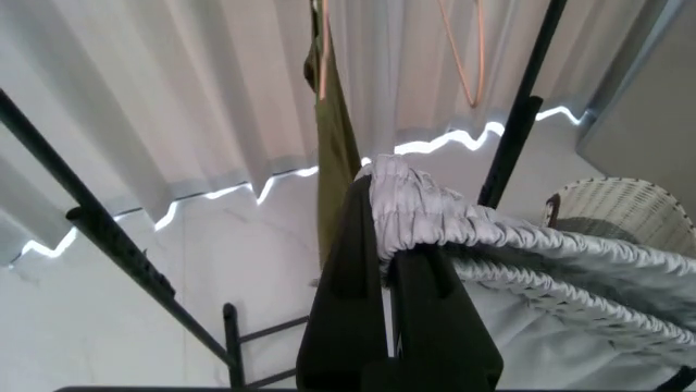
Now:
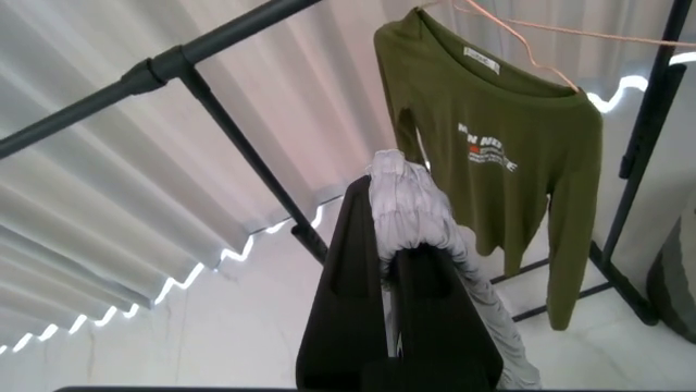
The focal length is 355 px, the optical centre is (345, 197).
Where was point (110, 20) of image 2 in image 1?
out of view
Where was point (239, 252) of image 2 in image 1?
[52, 246]
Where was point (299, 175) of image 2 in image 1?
[149, 161]
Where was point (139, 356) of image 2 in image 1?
out of view
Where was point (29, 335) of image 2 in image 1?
out of view
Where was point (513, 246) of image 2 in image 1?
hidden
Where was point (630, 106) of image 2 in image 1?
[492, 149]
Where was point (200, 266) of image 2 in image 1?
out of view
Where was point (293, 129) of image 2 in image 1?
[145, 100]
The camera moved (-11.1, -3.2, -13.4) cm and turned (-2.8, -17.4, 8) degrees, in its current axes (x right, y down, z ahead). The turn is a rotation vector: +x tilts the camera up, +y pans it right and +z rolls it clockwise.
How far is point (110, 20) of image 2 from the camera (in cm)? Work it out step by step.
In image 1: out of view, so can't triangulate
Depth ≈ 95.1 cm
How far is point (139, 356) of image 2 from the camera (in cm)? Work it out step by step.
In image 1: out of view, so can't triangulate
Depth ≈ 159.9 cm
